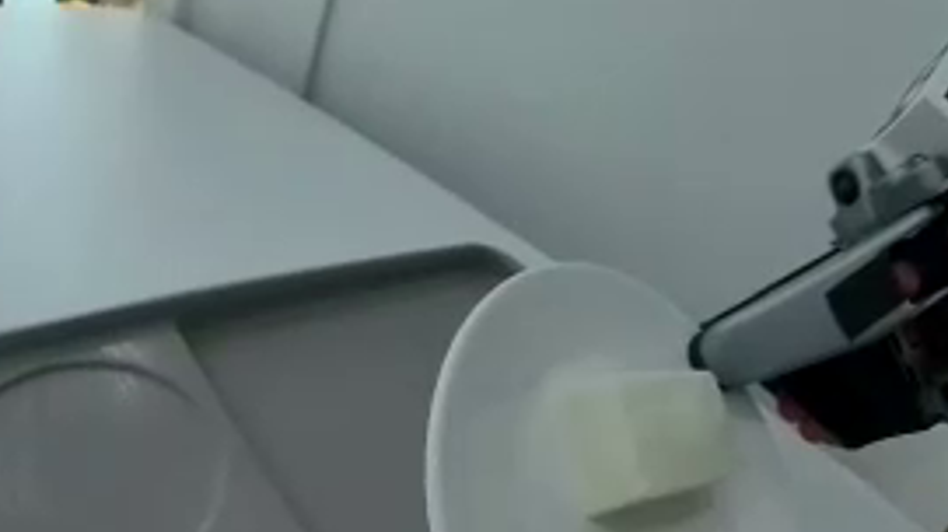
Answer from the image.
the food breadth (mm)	35
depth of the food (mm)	127
